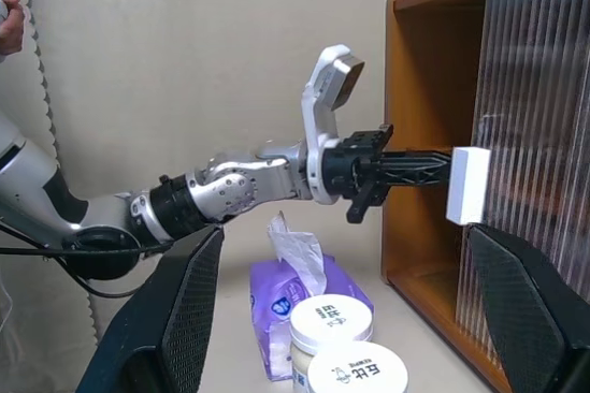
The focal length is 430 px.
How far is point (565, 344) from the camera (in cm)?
6.8
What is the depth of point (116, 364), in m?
0.065
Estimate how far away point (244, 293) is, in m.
0.473
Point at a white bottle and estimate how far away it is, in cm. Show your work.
Location: (356, 378)
Endpoints: (308, 383), (407, 383)
Size in pixels = 407 - 308 = 99 px
Real size: about 5.1 cm
Distance from the camera = focal length * real size / size in pixels = 430 * 5.1 / 99 = 22.2 cm
